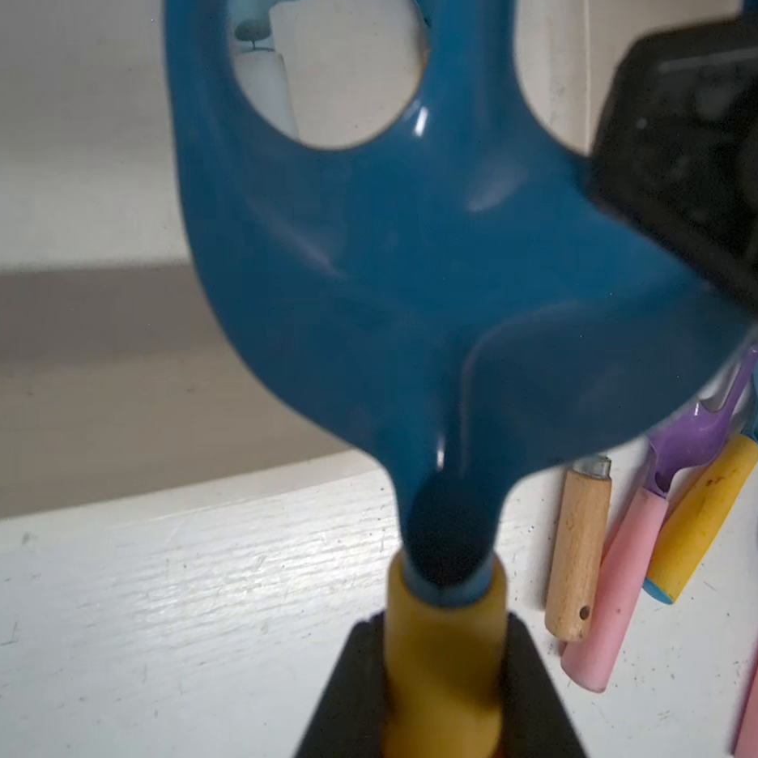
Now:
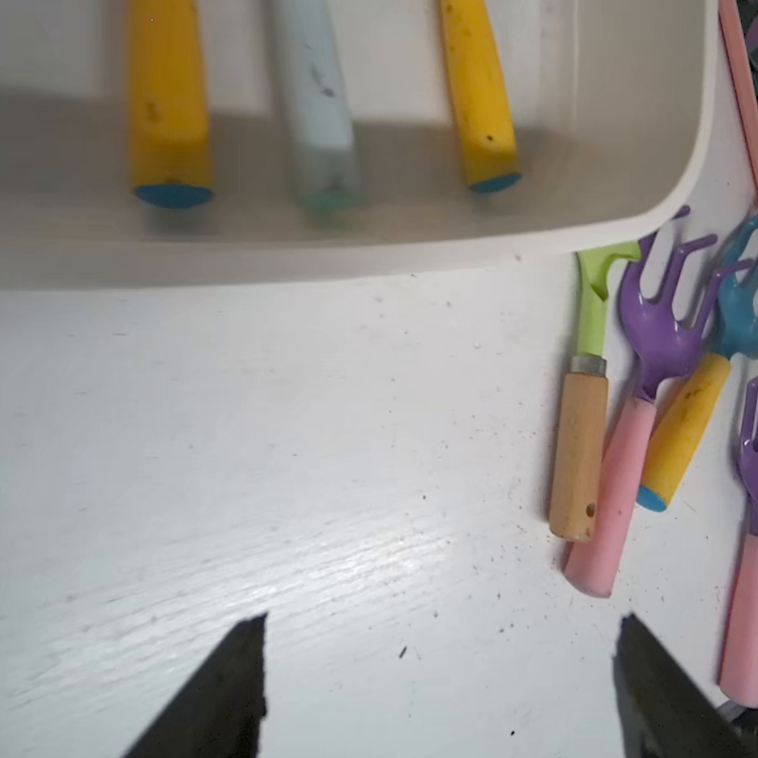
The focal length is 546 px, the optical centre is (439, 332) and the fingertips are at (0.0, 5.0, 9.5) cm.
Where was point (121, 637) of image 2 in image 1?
[128, 728]
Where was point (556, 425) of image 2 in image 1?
[556, 520]
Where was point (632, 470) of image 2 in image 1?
[636, 567]
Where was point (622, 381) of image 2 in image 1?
[634, 469]
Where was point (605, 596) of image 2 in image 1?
[598, 691]
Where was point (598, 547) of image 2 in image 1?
[593, 644]
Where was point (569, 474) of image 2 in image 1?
[565, 575]
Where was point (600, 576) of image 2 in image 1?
[594, 672]
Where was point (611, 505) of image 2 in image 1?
[609, 604]
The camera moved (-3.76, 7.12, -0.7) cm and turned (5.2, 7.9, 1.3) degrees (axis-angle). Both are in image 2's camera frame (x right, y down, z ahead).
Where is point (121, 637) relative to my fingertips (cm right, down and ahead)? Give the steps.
Match in image 1: (128, 728)
Lens distortion: small
Without the rotation = (128, 728) rotated by (-5.2, -7.9, -1.3) degrees = (-1, 865)
Disparity in y = 865 − 637 = 228 px
Pixels from centre = 865 − 332 = 533 px
Depth = (focal length × move down − pixels from centre × move ahead) ÷ disparity = (546 × 7.12 − 533 × (-0.7)) ÷ 228 = (3887.52 − (-373.1)) ÷ 228 = 4260.62 ÷ 228 = 18.7 cm
Right of the camera ≈ -10.9 cm
Down from the camera ≈ 9.8 cm
Offset = (right, down, depth) − fingertips = (-10.9, 9.8, 18.7) − (0.0, 5.0, 9.5) = (-10.9, 4.8, 9.2) cm
Between the fingers? no
